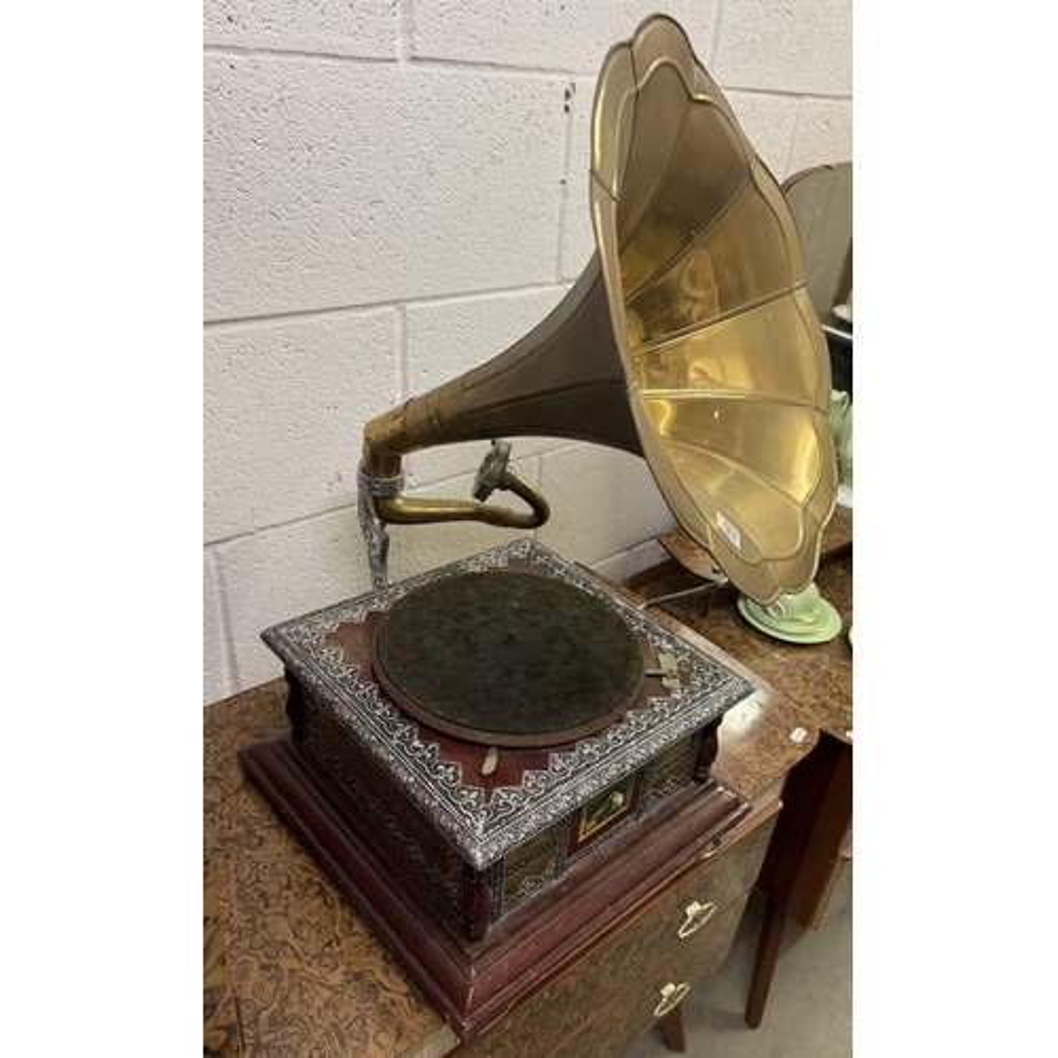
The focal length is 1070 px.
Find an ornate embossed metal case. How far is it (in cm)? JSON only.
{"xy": [477, 781], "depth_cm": 87.8}
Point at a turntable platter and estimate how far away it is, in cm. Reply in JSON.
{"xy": [508, 659], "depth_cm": 97.8}
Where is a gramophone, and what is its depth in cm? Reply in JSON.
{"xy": [521, 652], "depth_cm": 98.6}
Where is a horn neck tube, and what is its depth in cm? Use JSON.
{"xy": [504, 407], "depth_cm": 93.3}
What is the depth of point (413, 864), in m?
0.944
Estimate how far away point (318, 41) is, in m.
1.000
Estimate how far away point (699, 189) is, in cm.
101.0
